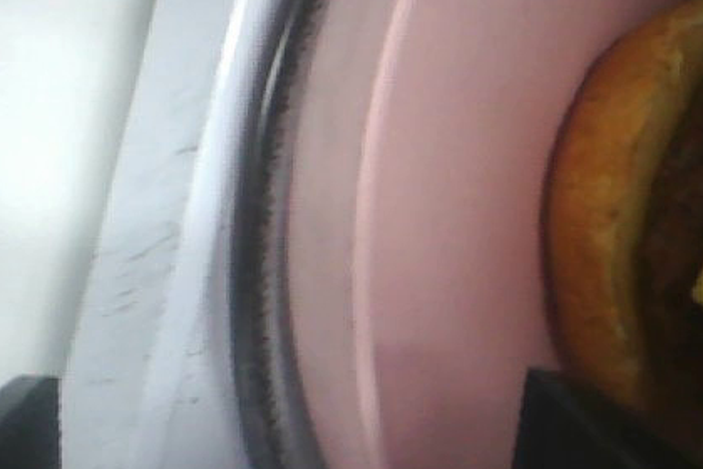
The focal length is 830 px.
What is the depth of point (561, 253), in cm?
19.9
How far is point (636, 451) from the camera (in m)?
0.093
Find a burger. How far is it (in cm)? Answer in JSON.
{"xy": [685, 190], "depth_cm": 18.3}
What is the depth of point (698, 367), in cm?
19.3
